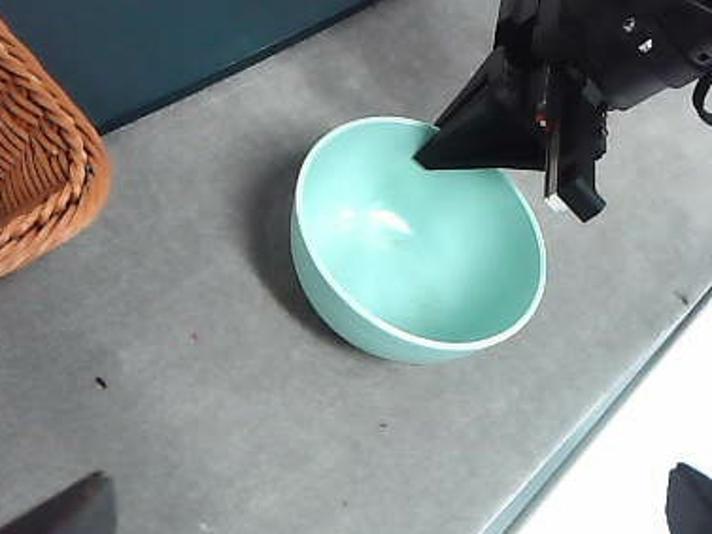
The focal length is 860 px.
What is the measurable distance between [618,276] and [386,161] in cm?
15.6

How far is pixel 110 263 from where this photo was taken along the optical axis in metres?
0.378

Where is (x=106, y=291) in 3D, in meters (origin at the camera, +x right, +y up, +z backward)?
(-0.106, -0.011, -0.371)

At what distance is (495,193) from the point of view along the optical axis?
41.7 cm

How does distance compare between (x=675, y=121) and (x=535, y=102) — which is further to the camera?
(x=675, y=121)

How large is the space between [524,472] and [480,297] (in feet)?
0.280

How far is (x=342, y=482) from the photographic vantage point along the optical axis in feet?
1.204

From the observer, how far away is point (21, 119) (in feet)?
1.104

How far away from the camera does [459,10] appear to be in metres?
0.531

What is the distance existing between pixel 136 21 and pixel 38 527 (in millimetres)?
374

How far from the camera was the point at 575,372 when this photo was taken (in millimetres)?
436

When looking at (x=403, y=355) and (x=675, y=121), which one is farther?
(x=675, y=121)

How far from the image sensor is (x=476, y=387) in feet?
1.352

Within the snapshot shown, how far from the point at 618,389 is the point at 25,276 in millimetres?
294

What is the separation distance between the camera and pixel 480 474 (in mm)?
391

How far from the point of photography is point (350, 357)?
397 millimetres

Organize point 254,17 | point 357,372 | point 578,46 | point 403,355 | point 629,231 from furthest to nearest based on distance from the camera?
point 629,231, point 254,17, point 357,372, point 403,355, point 578,46

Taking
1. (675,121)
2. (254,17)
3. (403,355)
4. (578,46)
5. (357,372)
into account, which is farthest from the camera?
(675,121)

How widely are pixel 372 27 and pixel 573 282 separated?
18.6 centimetres

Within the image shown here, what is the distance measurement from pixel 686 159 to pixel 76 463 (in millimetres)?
405

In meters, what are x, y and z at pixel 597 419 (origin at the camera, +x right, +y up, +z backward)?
(0.124, -0.079, -0.434)

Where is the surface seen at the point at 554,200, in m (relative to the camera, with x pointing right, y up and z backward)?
(0.084, 0.028, -0.361)

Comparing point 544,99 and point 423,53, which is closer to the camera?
point 544,99
